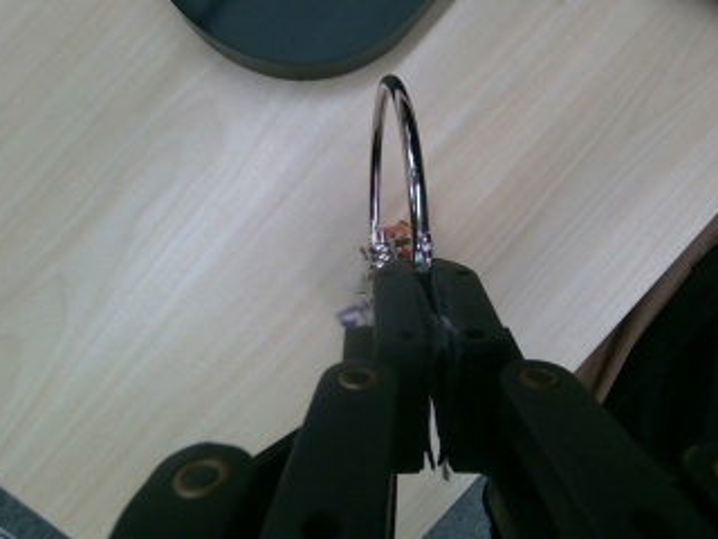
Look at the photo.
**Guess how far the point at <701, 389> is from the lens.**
12.4 in, roughly.

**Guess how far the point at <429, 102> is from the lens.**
10.4 in, roughly.

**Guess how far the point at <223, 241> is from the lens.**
10.5 in, roughly.

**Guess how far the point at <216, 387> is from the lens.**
10.8 in, roughly.

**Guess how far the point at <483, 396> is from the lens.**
3.2 in, roughly.

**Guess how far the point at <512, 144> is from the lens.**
10.5 in, roughly.

